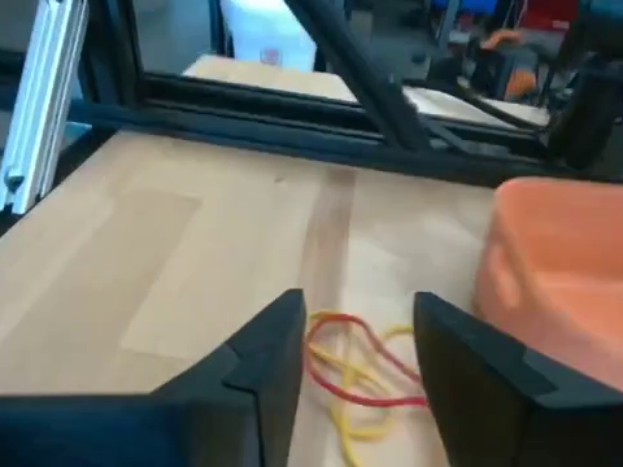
the surface at (609, 162) depth estimate: 288 millimetres
deeper of the surface at (5, 59) and the surface at (340, 64): the surface at (5, 59)
the surface at (52, 228) z distance from camera: 234 millimetres
more distant: the surface at (29, 279) or the surface at (493, 350): the surface at (29, 279)
dist the surface at (52, 228) to the surface at (609, 162): 359 millimetres
range to the surface at (235, 341): 75 millimetres
Euclidean the surface at (5, 59)–the surface at (340, 64): 282 millimetres
